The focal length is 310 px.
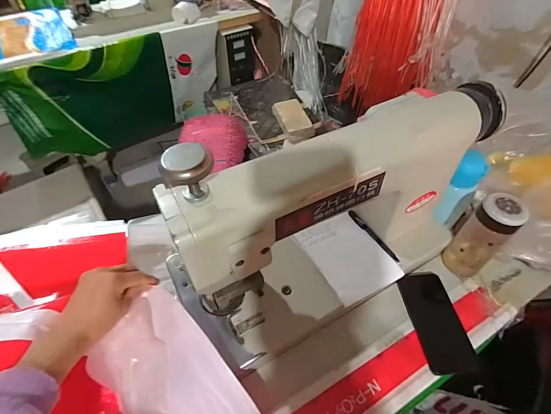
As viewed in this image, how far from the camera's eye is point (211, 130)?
1144 millimetres

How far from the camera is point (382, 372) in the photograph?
0.484 m

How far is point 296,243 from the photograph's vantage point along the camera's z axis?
1.877 feet

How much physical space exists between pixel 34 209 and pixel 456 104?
5.167 ft

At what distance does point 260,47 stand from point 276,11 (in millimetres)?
483

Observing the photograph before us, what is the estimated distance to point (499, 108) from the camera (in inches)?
18.62

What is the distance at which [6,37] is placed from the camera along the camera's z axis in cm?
119.0

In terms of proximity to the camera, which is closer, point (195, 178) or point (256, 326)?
point (195, 178)

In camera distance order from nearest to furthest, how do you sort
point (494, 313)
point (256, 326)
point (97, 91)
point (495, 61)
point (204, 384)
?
point (204, 384) → point (256, 326) → point (494, 313) → point (495, 61) → point (97, 91)

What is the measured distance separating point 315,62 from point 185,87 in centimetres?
63.6

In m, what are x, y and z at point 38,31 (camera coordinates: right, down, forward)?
(-0.947, -0.701, 1.247)

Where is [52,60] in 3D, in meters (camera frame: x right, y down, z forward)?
(-0.846, -0.553, 1.183)

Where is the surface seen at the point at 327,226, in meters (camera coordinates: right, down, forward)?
(0.100, 0.038, 0.600)

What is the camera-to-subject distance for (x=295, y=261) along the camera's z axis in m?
0.547

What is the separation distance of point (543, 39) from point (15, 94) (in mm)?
1683

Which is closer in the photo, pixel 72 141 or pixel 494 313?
pixel 494 313

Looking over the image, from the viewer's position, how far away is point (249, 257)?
14.41 inches

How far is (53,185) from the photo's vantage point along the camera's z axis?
1.371m

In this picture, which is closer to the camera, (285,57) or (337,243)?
(337,243)

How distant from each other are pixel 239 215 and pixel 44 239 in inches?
18.70

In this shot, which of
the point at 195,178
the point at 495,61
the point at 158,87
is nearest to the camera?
the point at 195,178

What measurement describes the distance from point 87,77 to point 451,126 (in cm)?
136.7

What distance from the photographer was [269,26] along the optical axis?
5.860ft
